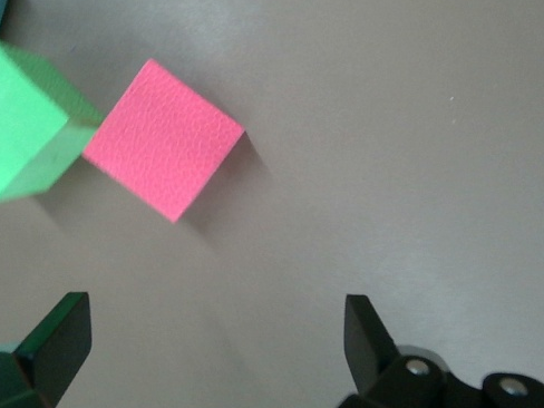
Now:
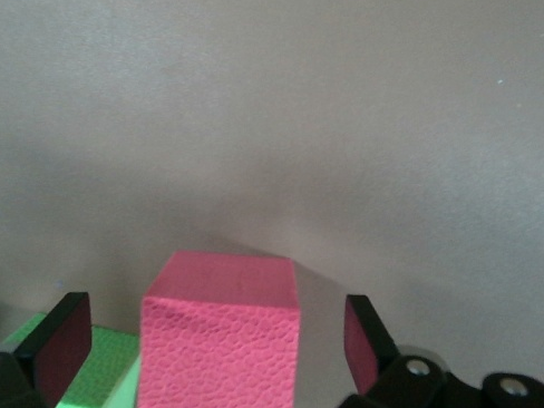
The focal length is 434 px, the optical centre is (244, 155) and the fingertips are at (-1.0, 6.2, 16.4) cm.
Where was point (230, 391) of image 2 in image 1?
[164, 154]
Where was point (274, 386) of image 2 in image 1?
[195, 167]
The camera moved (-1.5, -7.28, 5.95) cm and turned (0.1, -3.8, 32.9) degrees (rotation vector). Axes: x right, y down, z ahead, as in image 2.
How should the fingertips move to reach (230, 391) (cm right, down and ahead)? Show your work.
In image 1: (164, 154)
Lens distortion: small
Corrected for the turn = (164, 154) rotated by (-0.1, 3.8, -32.9) degrees = (204, 190)
Parallax in y = 190 − 391 = -201 px
Pixels from centre = 190 − 155 = 35 px
Depth = (focal length × move down − pixels from centre × move ahead) / parallax = (434 × (-7.28) − 35 × 5.95) / (-201) = (-3159.52 − 208.25) / (-201) = -3367.77 / (-201) = 16.8 cm
Right of the camera ≈ -0.6 cm
Down from the camera ≈ 9.3 cm
Offset = (right, down, depth) − fingertips = (-0.6, 9.3, 16.8) − (-1.0, 6.2, 16.4) = (0.4, 3.1, 0.4) cm
Between the fingers? no
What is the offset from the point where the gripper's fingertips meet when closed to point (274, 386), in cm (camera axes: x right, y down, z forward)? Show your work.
In image 1: (195, 167)
Lens distortion: small
Corrected for the turn = (195, 167) rotated by (-0.1, 3.8, -32.9) degrees = (237, 184)
Parallax in y = 184 − 386 = -202 px
Pixels from centre = 184 − 155 = 29 px
Depth = (focal length × move down − pixels from centre × move ahead) / parallax = (434 × (-7.28) − 29 × 5.95) / (-202) = (-3159.52 − 172.55) / (-202) = -3332.07 / (-202) = 16.5 cm
Right of the camera = (x − centre x) × depth / focal length = (274 − 244) × 16.5 / 434 = 1.1 cm
Down from the camera = (y − centre y) × depth / focal length = (386 − 155) × 16.5 / 434 = 8.8 cm
Offset = (right, down, depth) − fingertips = (1.1, 8.8, 16.5) − (-1.0, 6.2, 16.4) = (2.1, 2.6, 0.1) cm
Between the fingers? no
